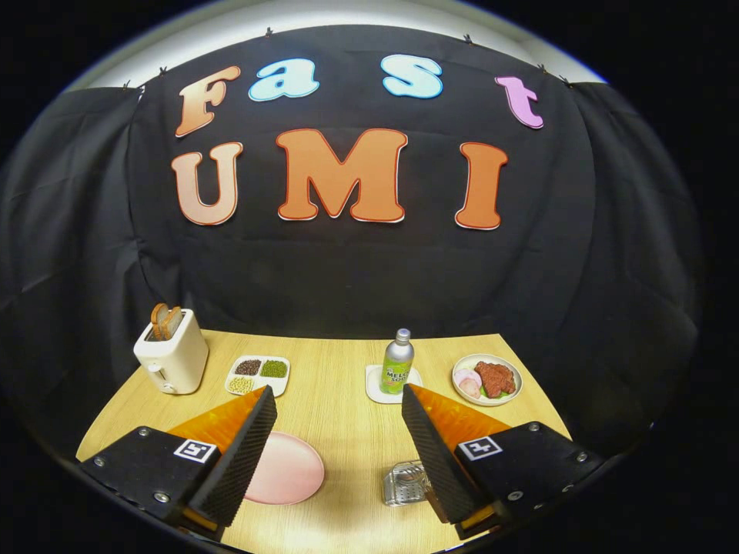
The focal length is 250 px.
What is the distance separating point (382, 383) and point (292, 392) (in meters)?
0.202

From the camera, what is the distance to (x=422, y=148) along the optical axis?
569 millimetres

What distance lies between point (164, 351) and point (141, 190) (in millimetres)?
716

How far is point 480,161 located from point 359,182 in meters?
0.350

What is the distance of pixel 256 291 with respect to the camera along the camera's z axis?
742mm

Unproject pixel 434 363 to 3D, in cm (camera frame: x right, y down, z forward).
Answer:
(17.6, 25.6, 61.1)

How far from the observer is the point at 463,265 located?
712 mm

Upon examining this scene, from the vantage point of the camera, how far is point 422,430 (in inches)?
3.90

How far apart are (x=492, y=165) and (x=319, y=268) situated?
0.609 m

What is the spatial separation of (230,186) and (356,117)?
413 mm

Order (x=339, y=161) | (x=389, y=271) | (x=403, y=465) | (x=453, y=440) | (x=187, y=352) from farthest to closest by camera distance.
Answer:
(x=389, y=271)
(x=339, y=161)
(x=187, y=352)
(x=403, y=465)
(x=453, y=440)

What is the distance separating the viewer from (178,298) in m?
0.778

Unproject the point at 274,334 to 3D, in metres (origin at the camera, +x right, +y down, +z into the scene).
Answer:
(-0.326, 0.228, 0.808)

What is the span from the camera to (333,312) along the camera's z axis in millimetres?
767

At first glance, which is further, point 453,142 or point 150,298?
point 150,298

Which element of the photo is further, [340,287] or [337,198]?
[340,287]

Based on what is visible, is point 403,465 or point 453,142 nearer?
point 403,465

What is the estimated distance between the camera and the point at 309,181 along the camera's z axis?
1.975 ft

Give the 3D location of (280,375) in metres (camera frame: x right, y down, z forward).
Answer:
(-0.202, 0.262, 0.518)

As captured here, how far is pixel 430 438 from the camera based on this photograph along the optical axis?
3.38 inches

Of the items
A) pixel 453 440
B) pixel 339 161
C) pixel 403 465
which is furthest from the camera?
pixel 339 161

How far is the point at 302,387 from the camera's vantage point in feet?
1.669

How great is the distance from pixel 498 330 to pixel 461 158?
2.169 ft
